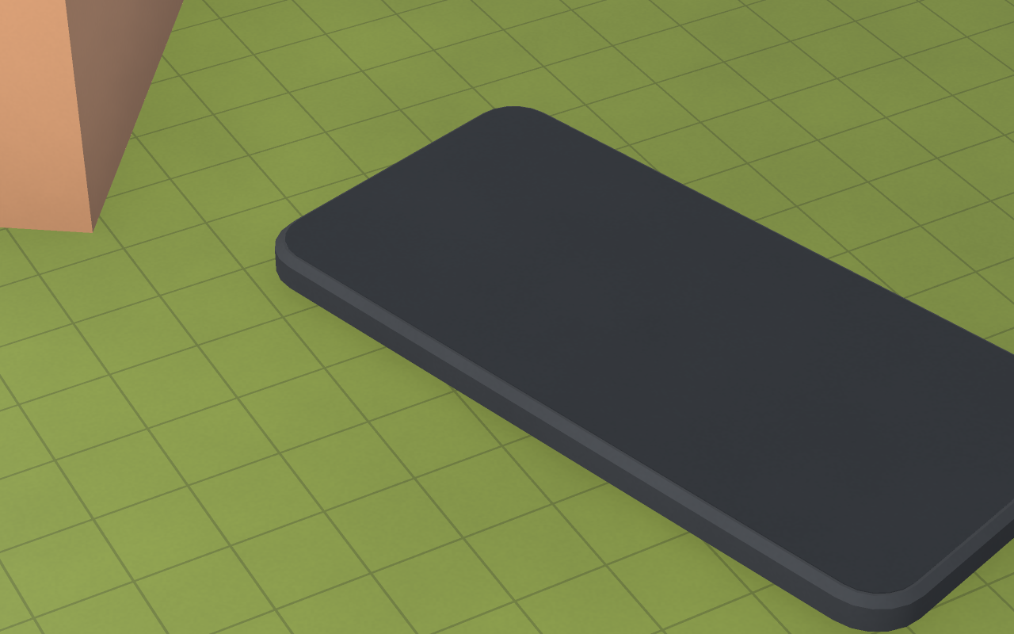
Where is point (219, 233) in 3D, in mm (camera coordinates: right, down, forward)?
(-56, -16, 491)

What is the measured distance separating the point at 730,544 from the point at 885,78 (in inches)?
6.19

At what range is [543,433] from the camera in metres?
0.44

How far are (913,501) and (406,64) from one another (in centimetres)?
17.4

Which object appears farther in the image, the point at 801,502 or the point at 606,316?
the point at 606,316

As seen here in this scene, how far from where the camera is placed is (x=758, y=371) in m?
0.45

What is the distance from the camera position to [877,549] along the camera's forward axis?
1.339 feet

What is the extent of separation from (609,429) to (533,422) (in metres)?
0.01

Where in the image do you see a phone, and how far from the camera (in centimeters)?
(682,358), 44.7 centimeters

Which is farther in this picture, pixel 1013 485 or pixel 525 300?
pixel 525 300

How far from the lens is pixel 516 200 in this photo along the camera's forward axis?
486 millimetres

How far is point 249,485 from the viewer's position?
0.43 m

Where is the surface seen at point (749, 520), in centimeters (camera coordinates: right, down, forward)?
(4.0, 3.3, 41.4)

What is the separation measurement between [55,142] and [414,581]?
12.3 centimetres

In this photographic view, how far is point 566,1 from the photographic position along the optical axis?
0.56 metres

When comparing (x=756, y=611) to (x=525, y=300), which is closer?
(x=756, y=611)

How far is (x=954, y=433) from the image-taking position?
43.1cm

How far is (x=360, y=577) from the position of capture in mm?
414
